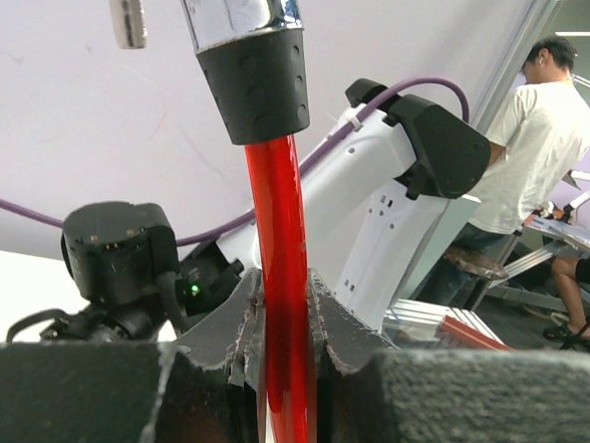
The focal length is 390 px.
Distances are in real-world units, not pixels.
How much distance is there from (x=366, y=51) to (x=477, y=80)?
0.722ft

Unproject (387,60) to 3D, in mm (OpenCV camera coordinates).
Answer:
(154, -267, 659)

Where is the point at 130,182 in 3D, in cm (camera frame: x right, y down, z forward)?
(-27.4, -6.5, 65.1)

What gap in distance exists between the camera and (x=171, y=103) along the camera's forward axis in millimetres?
615

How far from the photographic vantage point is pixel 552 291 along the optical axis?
2.960 m

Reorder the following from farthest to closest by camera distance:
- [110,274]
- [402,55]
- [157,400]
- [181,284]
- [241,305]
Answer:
[402,55] → [181,284] → [110,274] → [241,305] → [157,400]

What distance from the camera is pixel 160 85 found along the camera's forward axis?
601 mm

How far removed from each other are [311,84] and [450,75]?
25.0cm

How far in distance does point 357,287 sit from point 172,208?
391 mm

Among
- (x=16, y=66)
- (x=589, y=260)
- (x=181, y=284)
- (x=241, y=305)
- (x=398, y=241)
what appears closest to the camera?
(x=241, y=305)

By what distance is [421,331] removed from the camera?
0.857m

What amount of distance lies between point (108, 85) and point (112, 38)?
0.066m

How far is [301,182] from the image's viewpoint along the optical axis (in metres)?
0.339

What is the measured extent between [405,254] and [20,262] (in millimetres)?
572

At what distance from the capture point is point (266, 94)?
0.086m

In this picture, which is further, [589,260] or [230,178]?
[589,260]

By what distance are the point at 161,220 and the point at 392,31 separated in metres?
0.538

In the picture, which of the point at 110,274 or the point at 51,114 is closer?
the point at 110,274

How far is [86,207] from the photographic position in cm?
26.9

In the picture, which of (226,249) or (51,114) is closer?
(226,249)

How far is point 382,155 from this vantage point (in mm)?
336

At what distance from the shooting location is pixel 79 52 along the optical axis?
1.834 feet

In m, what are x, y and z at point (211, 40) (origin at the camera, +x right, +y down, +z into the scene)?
(-0.018, -0.038, 0.083)
